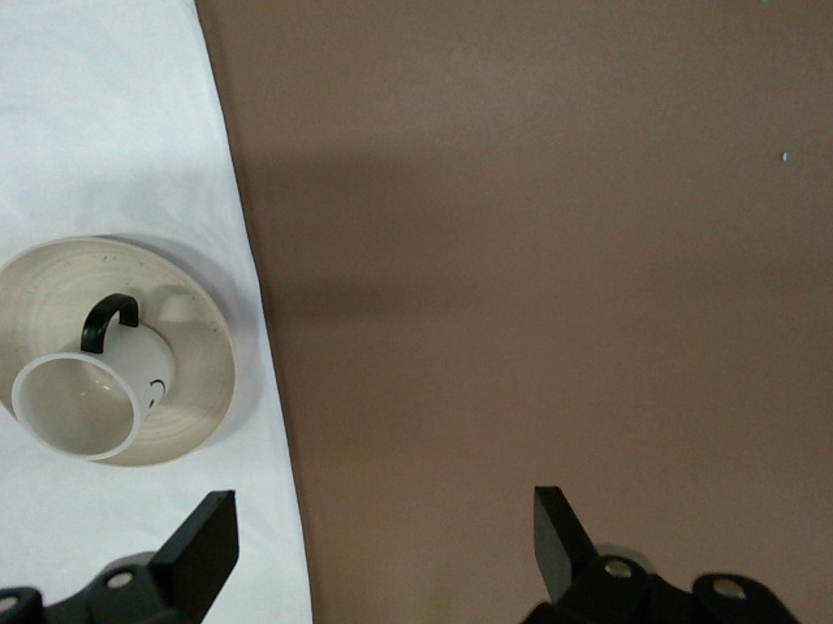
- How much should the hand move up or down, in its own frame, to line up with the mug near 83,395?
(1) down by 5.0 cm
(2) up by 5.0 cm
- 1
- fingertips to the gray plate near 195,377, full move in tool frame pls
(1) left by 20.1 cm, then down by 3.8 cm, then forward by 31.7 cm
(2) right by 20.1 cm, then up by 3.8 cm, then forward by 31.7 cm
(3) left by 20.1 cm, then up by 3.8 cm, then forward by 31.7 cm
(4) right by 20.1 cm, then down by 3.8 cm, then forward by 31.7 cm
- 1
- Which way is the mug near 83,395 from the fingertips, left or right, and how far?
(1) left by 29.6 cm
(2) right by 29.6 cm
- 1
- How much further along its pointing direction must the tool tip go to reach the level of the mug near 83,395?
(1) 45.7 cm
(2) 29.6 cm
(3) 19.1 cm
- 2
